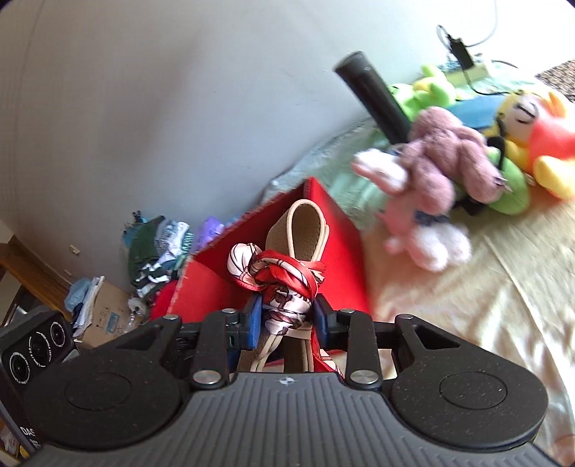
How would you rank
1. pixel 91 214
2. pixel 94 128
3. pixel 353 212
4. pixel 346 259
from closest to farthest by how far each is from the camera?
pixel 346 259 < pixel 353 212 < pixel 94 128 < pixel 91 214

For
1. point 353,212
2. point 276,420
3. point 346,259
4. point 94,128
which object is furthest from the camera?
point 94,128

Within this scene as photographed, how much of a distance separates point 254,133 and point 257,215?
44.7 cm

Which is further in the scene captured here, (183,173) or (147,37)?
(183,173)

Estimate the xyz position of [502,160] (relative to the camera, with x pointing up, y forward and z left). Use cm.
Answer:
(8.1, 21.4, -23.2)

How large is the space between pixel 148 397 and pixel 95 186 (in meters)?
1.285

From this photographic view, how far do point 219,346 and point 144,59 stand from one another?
2.856 ft

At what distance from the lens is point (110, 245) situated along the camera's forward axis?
126.7 centimetres

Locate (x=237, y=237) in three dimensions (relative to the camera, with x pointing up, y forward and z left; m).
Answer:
(-0.005, 0.441, 0.084)

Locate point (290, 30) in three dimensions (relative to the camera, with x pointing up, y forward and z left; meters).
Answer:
(0.510, 0.532, -0.007)

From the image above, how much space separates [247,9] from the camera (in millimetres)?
493

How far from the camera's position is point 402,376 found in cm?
5.4

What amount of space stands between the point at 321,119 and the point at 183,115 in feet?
1.379

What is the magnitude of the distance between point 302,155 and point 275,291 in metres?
0.719

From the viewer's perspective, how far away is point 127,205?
1.037m

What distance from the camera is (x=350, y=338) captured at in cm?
7.7

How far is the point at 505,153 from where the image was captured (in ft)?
0.707

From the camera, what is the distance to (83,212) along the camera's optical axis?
3.641ft

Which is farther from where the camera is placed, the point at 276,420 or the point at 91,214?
the point at 91,214

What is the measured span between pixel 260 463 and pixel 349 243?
1.150 ft

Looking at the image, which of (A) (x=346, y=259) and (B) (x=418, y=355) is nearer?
(B) (x=418, y=355)

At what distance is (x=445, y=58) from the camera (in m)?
0.500

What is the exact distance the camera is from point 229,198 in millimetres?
952
